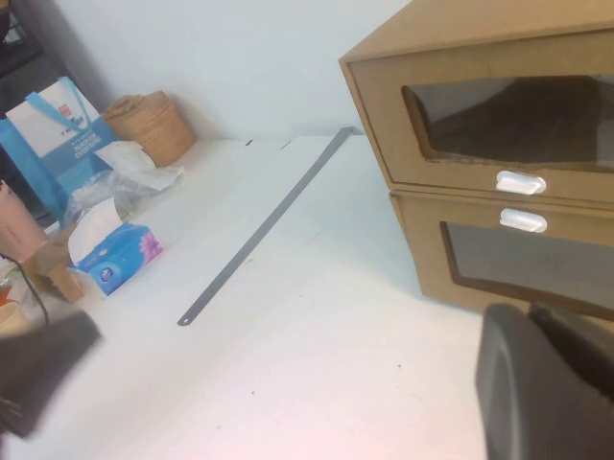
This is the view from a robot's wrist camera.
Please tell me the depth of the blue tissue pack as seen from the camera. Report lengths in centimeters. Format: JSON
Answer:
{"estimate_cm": 103.3}
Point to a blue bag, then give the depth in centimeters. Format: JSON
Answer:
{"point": [53, 129], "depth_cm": 135.0}
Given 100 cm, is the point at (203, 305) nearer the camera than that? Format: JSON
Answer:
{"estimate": true}
